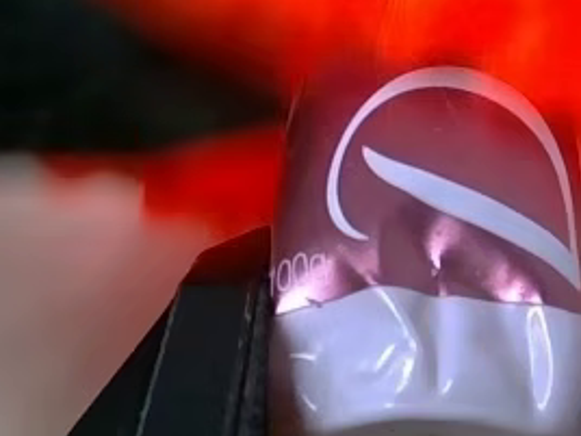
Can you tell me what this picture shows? It is a close-up of a shiny maroon and white package marked "100g" beside a dark angular piece, with blurry red, black and pale areas behind them.
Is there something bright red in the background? Yes, there is a bright red area in the background.
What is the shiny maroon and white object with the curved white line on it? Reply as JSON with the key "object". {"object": "package"}
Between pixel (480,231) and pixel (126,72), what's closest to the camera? pixel (480,231)
